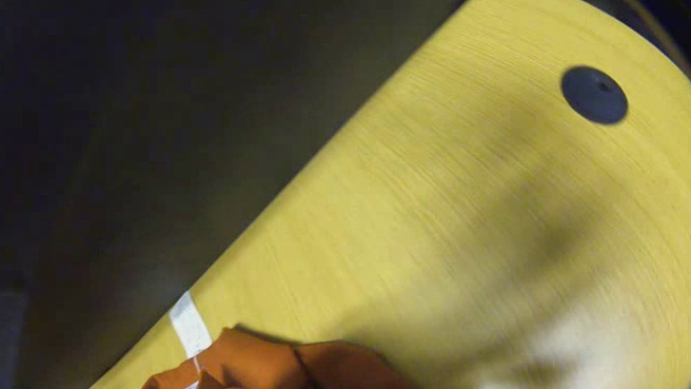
the spot at <467, 385> camera depth (centimetres) = 17.8
camera depth of the spot at <130, 160> (centimetres) = 17.4
sensor-to-spot at <190, 308> distance (centimetres) = 33.3
camera proximity the spot at <461, 138> vs the spot at <221, 37> = spot at <221, 37>
